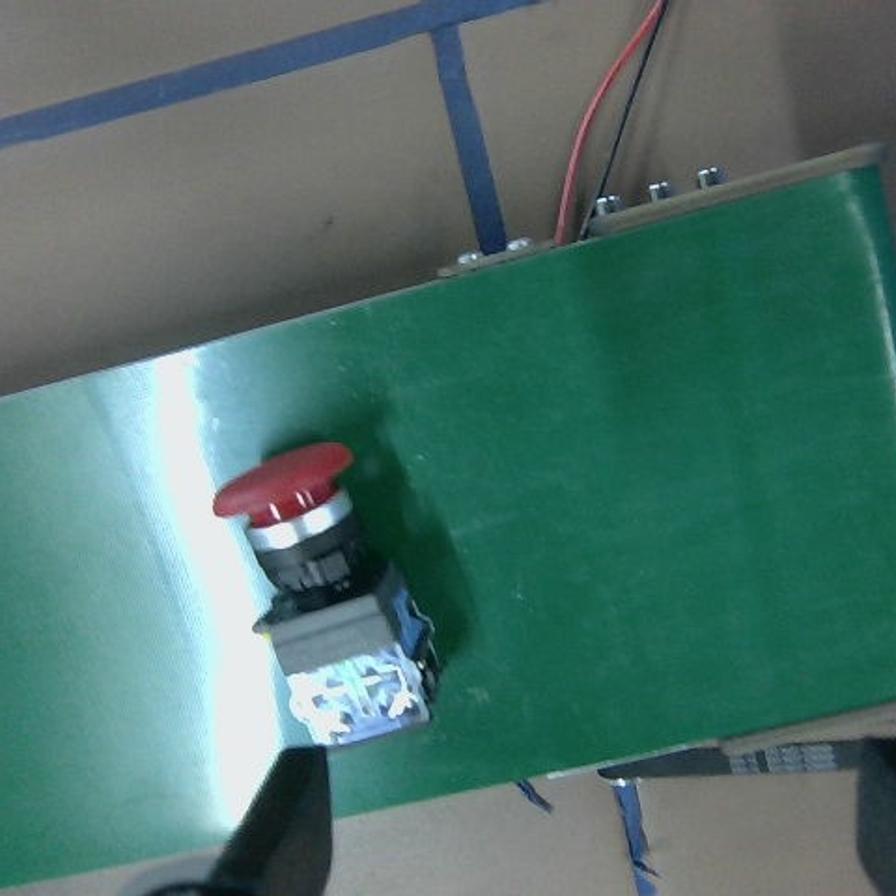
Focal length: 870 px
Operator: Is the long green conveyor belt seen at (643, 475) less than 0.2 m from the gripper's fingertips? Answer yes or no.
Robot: Yes
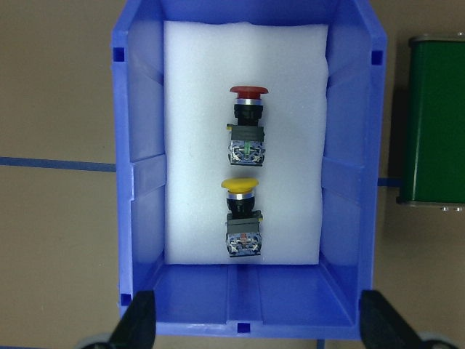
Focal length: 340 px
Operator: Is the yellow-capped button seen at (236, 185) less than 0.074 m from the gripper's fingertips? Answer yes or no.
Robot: No
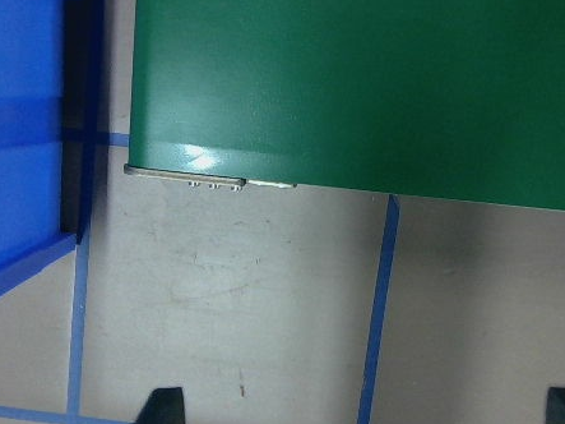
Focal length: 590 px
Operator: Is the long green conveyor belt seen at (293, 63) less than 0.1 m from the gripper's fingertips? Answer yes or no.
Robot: No
